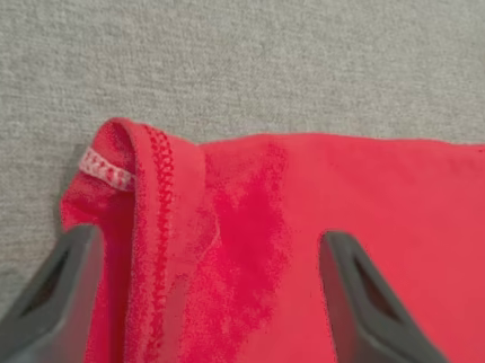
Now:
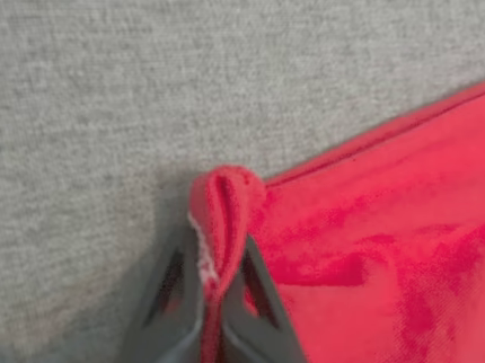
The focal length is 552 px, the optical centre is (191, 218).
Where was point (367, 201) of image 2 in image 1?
[237, 242]
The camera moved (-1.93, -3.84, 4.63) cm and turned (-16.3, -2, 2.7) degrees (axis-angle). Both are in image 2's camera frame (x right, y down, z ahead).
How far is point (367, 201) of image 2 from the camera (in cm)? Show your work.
Same point in image 1: (237, 242)
Lens distortion: small
Without the rotation = (237, 242) rotated by (16.3, 2, -2.7) degrees = (256, 79)
Shift in y = 79 - 201 = -122 px
Pixels from centre = 79 - 218 = -139 px
Depth = (focal length × move down - pixels from centre × move ahead) / shift = (552 × (-3.84) - (-139) × 4.63) / (-122) = (-2119.68 - (-643.57)) / (-122) = -1476.11 / (-122) = 12.1 cm
